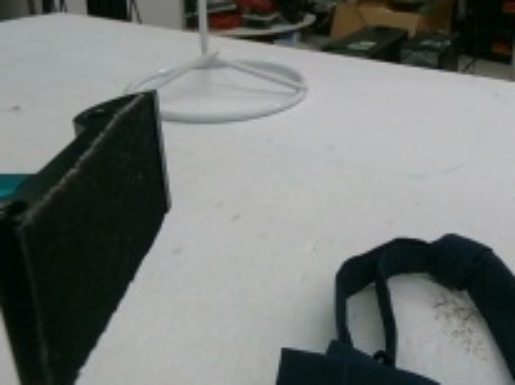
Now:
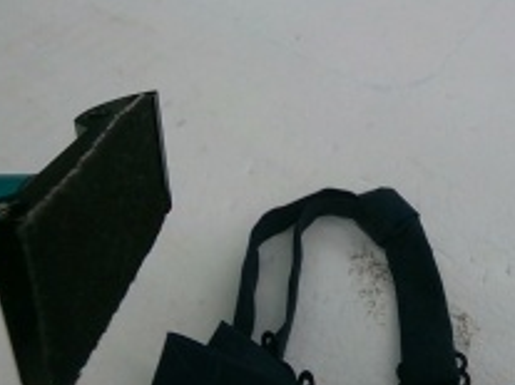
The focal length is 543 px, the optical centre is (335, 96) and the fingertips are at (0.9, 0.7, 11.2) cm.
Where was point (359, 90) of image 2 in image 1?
[398, 179]
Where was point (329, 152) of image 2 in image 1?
[385, 227]
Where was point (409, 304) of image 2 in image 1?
[506, 330]
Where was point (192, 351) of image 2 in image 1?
[311, 360]
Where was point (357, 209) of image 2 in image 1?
[430, 257]
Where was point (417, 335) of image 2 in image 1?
out of view
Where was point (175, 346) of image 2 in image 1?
[292, 358]
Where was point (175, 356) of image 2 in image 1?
[293, 365]
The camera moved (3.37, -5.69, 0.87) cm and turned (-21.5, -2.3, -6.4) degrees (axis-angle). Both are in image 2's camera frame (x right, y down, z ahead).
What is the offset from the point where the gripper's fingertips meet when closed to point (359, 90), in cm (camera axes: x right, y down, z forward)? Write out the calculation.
Match in image 1: (398, 179)
Lens distortion: small
Without the rotation = (398, 179) rotated by (21.5, 2.3, 6.4) degrees = (423, -19)
Parallax in y = -19 − 90 = -109 px
Pixels from centre = -19 − 96 = -115 px
Depth = (focal length × move down − pixels from centre × move ahead) / parallax = (543 × (-5.69) − (-115) × 0.87) / (-109) = (-3089.67 − (-100.05)) / (-109) = -2989.62 / (-109) = 27.4 cm
Right of the camera = (x − centre x) × depth / focal length = (359 − 335) × 27.4 / 543 = 1.2 cm
Down from the camera = (y − centre y) × depth / focal length = (90 − 96) × 27.4 / 543 = -0.3 cm
Offset = (right, down, depth) − fingertips = (1.2, -0.3, 27.4) − (0.9, 0.7, 11.2) = (0.3, -1.0, 16.2) cm
Between the fingers? no
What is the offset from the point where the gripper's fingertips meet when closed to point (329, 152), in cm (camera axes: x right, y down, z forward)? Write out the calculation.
Match in image 1: (385, 227)
Lens distortion: small
Without the rotation = (385, 227) rotated by (21.5, 2.3, 6.4) degrees = (403, 27)
Parallax in y = 27 − 152 = -125 px
Pixels from centre = 27 − 96 = -69 px
Depth = (focal length × move down − pixels from centre × move ahead) / parallax = (543 × (-5.69) − (-69) × 0.87) / (-125) = (-3089.67 − (-60.03)) / (-125) = -3029.64 / (-125) = 24.2 cm
Right of the camera = (x − centre x) × depth / focal length = (329 − 335) × 24.2 / 543 = -0.3 cm
Down from the camera = (y − centre y) × depth / focal length = (152 − 96) × 24.2 / 543 = 2.5 cm
Offset = (right, down, depth) − fingertips = (-0.3, 2.5, 24.2) − (0.9, 0.7, 11.2) = (-1.2, 1.8, 13.0) cm
Between the fingers? no
